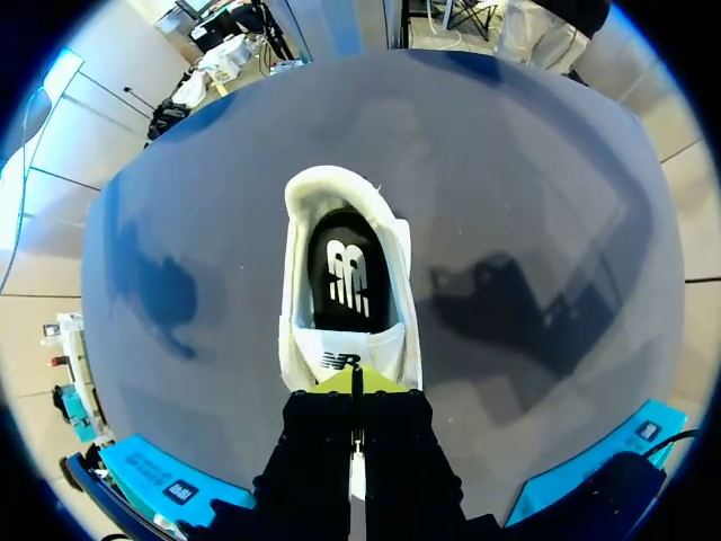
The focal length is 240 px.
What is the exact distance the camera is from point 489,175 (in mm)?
208

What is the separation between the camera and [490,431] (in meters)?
0.19

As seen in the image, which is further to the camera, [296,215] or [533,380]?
[533,380]

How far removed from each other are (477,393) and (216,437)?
34.2 cm

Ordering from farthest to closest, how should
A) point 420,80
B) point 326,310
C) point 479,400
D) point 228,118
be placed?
1. point 228,118
2. point 420,80
3. point 479,400
4. point 326,310

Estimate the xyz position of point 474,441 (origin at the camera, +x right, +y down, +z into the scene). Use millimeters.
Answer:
(127, 181, 192)

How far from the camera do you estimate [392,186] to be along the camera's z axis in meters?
0.22

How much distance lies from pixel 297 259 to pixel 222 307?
160mm

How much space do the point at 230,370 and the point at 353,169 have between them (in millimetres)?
263

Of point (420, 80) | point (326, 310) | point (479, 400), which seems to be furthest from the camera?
point (420, 80)

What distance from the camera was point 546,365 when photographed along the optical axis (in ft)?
0.61

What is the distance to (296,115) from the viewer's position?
243mm

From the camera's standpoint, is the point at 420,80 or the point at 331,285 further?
the point at 420,80

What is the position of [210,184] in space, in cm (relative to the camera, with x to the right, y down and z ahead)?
(-19.7, -12.2, 25.5)

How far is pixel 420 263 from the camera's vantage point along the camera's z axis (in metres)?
0.21

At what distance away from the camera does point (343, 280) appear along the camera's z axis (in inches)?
6.97

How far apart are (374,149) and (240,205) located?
0.16 m

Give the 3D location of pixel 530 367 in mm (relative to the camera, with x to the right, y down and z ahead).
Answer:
(180, 97, 189)

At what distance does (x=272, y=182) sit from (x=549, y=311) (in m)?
0.33

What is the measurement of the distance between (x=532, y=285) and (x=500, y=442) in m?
0.18

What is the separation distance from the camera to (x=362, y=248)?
177 mm

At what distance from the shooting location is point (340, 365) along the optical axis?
0.12 m

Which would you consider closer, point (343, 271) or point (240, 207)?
point (343, 271)
